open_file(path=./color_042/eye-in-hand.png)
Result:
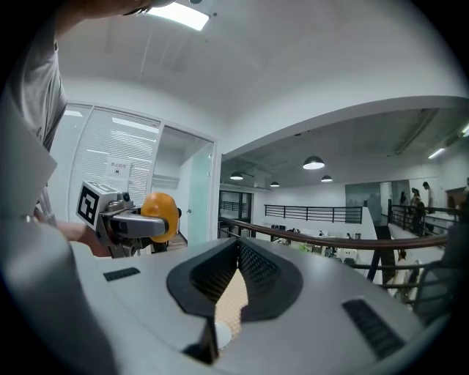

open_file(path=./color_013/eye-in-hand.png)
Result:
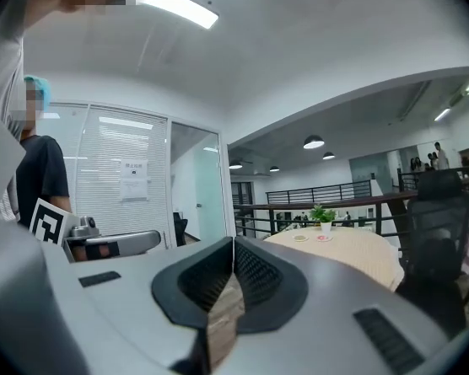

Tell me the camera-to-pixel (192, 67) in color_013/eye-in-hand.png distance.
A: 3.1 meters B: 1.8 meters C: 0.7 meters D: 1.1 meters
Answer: B
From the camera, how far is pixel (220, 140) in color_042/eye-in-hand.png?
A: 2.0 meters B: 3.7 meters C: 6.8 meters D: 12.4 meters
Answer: A
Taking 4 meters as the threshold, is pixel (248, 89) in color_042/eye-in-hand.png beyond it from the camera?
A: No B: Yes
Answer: A
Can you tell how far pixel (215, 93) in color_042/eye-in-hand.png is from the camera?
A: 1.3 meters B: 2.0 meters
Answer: B
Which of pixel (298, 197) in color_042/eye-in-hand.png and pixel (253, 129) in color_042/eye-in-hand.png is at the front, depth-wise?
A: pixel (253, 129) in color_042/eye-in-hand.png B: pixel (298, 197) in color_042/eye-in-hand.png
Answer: A
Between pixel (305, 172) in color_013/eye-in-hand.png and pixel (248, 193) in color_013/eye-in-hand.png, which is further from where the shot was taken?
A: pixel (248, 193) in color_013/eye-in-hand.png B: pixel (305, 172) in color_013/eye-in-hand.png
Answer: A
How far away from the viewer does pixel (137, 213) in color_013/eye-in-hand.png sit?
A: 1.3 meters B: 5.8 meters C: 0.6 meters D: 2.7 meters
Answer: A
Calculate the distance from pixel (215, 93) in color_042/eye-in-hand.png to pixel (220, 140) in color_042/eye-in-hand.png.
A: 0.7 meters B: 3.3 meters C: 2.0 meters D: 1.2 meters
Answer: D
